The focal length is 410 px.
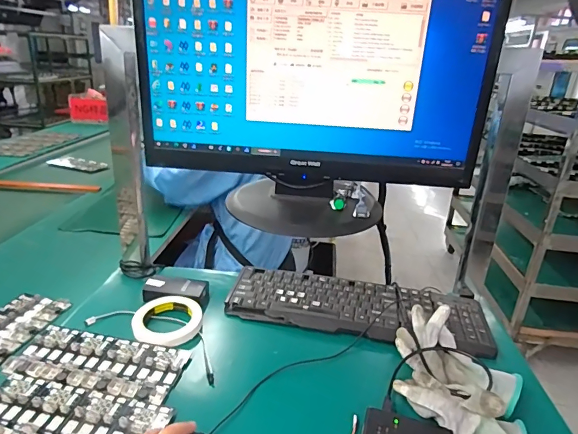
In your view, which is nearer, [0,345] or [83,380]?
[83,380]

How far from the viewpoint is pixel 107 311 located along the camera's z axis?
27.73 inches

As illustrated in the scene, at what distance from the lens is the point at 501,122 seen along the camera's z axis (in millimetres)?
647

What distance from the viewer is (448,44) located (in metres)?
0.559

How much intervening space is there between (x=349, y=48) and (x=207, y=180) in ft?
2.268

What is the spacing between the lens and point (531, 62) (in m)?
0.603

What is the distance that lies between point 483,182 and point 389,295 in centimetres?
25.0

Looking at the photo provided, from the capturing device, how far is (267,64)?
23.09 inches

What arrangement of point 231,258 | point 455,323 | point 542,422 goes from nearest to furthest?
point 542,422
point 455,323
point 231,258

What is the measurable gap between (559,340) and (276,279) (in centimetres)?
146.8

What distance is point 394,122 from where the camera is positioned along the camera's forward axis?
1.978 ft

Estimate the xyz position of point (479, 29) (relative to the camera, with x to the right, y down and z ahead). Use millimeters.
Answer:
(253, -249, 547)

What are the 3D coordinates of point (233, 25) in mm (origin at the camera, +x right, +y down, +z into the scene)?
(-78, -268, 575)

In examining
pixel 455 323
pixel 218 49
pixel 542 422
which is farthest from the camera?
pixel 455 323

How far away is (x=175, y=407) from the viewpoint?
507 mm

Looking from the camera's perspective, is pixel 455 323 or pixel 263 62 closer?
pixel 263 62

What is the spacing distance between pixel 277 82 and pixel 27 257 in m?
0.678

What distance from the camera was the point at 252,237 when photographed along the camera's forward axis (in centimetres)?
118.8

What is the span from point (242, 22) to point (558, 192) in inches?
56.69

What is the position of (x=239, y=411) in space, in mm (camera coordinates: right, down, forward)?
(-62, 242, 512)

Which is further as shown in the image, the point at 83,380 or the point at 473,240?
the point at 473,240

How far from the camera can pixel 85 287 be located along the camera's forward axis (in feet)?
2.838

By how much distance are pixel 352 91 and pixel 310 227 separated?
0.207 meters
